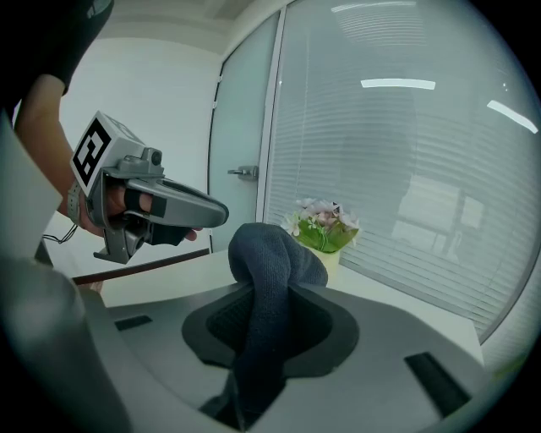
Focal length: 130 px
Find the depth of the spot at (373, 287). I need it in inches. 10.4 in
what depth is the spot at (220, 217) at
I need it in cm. 12.7 cm
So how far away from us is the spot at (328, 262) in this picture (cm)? 28.1 cm
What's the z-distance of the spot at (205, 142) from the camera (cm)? 109.6 cm
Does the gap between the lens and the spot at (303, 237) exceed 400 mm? no
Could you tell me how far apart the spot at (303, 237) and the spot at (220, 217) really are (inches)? 9.1 in
